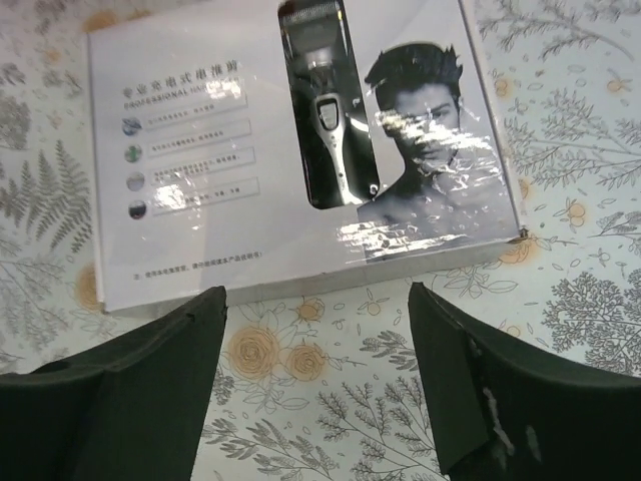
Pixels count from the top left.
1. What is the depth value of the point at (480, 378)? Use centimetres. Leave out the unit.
8
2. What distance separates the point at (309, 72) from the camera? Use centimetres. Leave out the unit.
25
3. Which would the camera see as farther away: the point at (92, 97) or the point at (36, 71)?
point at (36, 71)
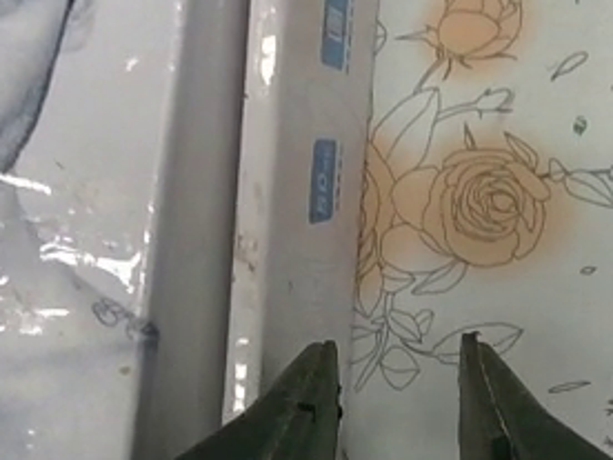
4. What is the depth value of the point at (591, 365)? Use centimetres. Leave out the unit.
18
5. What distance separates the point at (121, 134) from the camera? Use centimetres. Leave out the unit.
12
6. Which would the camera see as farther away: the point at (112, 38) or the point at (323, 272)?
point at (323, 272)
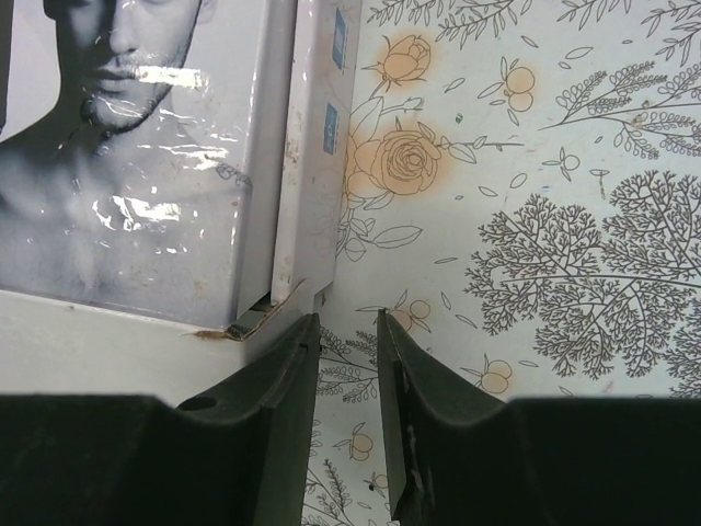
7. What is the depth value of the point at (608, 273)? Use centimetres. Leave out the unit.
17
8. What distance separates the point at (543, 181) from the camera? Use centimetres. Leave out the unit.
17
